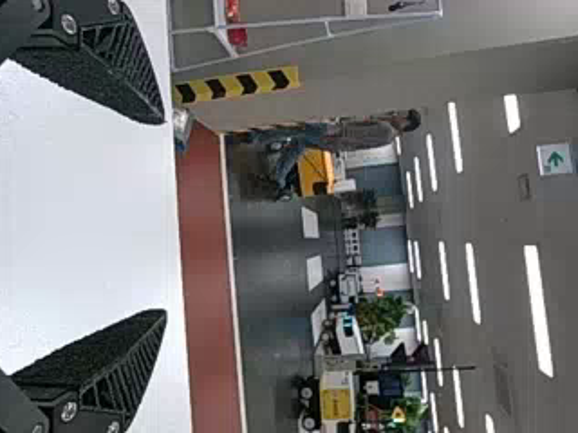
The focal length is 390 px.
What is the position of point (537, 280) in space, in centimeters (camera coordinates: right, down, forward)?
(237.1, 61.4, 356.0)

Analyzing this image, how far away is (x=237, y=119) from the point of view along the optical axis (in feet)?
9.16

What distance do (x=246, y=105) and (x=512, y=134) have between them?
293.6 centimetres

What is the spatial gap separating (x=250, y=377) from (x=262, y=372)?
1.364 feet

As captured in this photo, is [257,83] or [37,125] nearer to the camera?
[37,125]

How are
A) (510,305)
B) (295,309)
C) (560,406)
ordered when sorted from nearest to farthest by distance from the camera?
(560,406)
(510,305)
(295,309)

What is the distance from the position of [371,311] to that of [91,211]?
882.5 cm

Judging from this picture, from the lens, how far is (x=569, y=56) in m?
2.11

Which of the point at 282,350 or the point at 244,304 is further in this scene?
the point at 282,350

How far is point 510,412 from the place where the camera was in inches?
188.15

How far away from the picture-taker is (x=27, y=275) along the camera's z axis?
367 millimetres

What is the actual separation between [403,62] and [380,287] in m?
7.48

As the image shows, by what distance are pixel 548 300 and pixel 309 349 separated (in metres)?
3.70

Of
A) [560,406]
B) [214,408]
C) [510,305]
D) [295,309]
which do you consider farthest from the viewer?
[295,309]

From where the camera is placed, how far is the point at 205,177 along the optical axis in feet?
9.67

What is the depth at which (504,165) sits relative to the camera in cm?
421.5

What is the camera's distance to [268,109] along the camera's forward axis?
2.61m

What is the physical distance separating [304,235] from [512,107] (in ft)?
12.74

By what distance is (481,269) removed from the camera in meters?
5.55

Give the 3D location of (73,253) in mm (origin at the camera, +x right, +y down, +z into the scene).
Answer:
(-222, 38, 421)

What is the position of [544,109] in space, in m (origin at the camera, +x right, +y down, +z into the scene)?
(2.172, -0.915, 3.155)

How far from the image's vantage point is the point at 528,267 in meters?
3.71

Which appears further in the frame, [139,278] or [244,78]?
[244,78]
